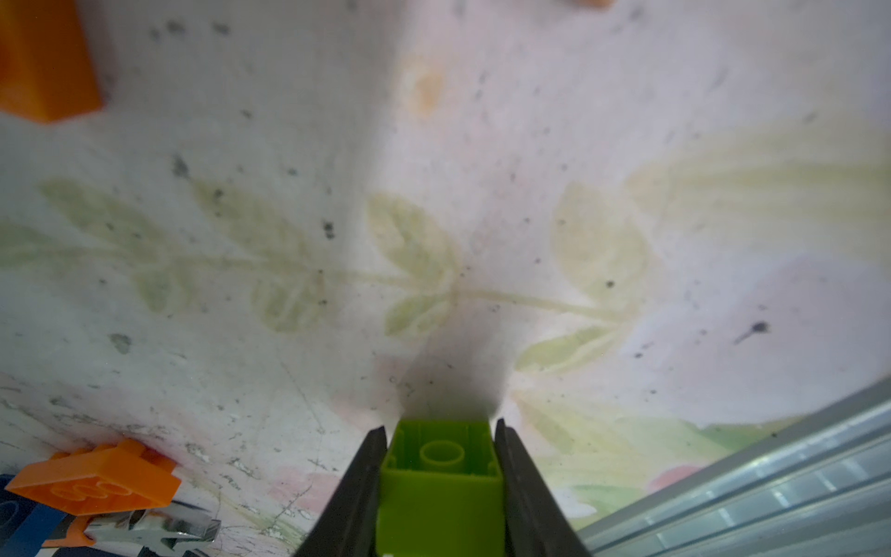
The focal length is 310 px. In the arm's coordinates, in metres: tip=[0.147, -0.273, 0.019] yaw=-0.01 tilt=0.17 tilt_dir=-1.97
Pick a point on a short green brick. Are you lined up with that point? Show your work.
Short green brick: at (442, 482)
Spot straight below the gripper: (439, 447)
Gap right in the image ≈ 0.002 m
Gap up in the image ≈ 0.012 m (as if seen from straight overhead; perspective puts the point's pixel below the landing spot)
Image right, in the arm's axes = (cos(yaw), sin(yaw)) = (cos(-0.01), sin(-0.01)) = (1.000, -0.010)
Image up, in the arm's axes = (-sin(yaw), cos(yaw)) = (0.010, 1.000)
Move = gap right × image right + gap up × image up = 0.002 × (1.000, -0.010) + 0.012 × (0.010, 1.000) = (0.002, 0.012) m
Goal = tip + move = (0.147, -0.273) + (0.002, 0.012) = (0.149, -0.261) m
Distance to move = √(0.002² + 0.012²) = 0.012 m
Lined up (within 0.02 m)? 0.012 < 0.02, so yes
